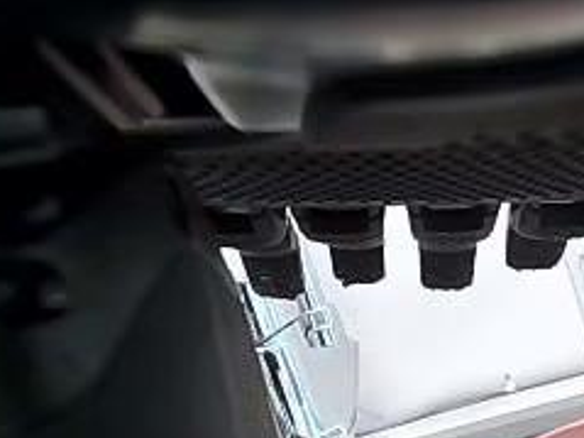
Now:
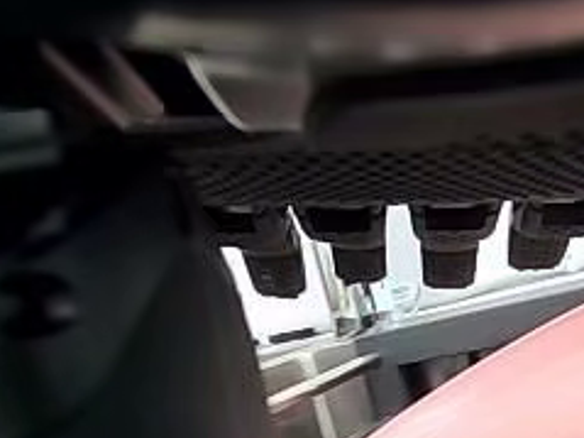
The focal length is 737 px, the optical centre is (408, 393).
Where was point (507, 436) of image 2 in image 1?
out of view
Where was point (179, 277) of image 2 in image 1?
on the gripper
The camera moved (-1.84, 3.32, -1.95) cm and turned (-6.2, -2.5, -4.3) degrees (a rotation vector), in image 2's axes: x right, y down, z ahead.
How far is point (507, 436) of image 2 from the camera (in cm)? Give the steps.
In image 1: out of view, so can't triangulate
Depth by eye ≈ 26.7 cm
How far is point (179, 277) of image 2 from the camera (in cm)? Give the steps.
In image 1: it moves with the camera, so can't triangulate
Depth by eye ≈ 5.6 cm
